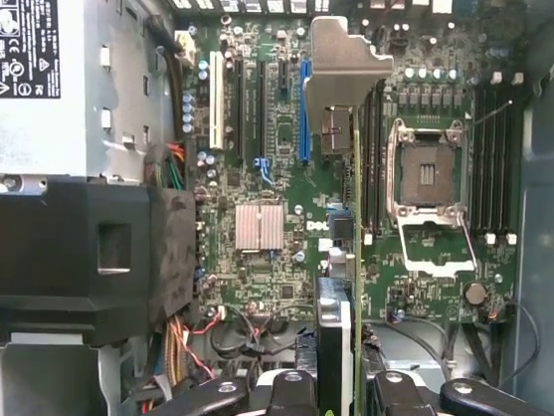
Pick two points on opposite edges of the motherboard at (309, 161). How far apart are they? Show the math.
Actual span ~ 30.2 cm
Edges: (196, 161), (517, 161)
Apparent span = 517 - 196 = 321 px
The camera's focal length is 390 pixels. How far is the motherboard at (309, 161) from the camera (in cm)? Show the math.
Depth = focal length * actual span / apparent span = 390 * 30.2 / 321 = 36.7 cm
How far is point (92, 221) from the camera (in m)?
0.224
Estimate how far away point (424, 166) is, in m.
0.370
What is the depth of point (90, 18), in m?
0.227
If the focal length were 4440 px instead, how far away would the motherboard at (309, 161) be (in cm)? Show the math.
Depth = focal length * actual span / apparent span = 4440 * 30.2 / 321 = 417.7 cm
